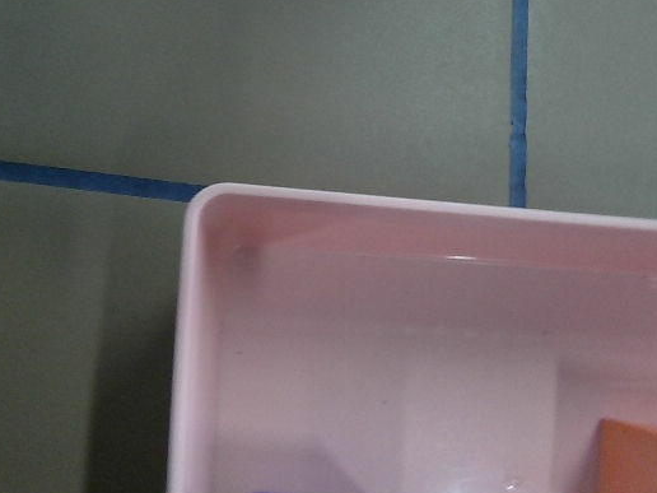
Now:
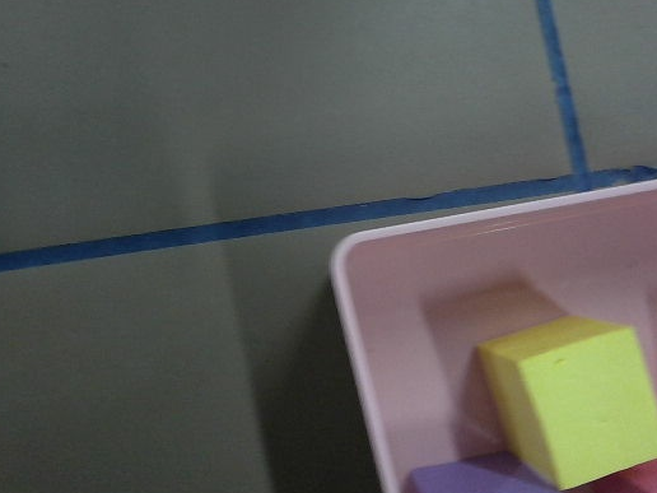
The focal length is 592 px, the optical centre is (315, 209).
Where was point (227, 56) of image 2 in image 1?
[236, 33]
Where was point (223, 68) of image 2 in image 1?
[230, 43]
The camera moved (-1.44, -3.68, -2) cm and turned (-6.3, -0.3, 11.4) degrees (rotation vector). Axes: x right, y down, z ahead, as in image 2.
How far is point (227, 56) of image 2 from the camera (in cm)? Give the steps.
In image 1: (236, 33)
Lens distortion: small
With the camera's turn undone = (236, 33) rotated by (6.3, 0.3, -11.4) degrees = (195, -20)
Disparity in y = -20 - 56 = -76 px
Pixels from centre = -20 - 209 = -229 px
Depth = (focal length * move down - pixels from centre * move ahead) / disparity = (592 * (-3.68) - (-229) * (-2)) / (-76) = (-2178.56 - 458) / (-76) = -2636.56 / (-76) = 34.7 cm
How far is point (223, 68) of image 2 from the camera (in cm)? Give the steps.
In image 1: (230, 43)
Lens distortion: small
With the camera's turn undone = (230, 43) rotated by (6.3, 0.3, -11.4) degrees = (191, -8)
Disparity in y = -8 - 68 = -76 px
Pixels from centre = -8 - 209 = -217 px
Depth = (focal length * move down - pixels from centre * move ahead) / disparity = (592 * (-3.68) - (-217) * (-2)) / (-76) = (-2178.56 - 434) / (-76) = -2612.56 / (-76) = 34.4 cm
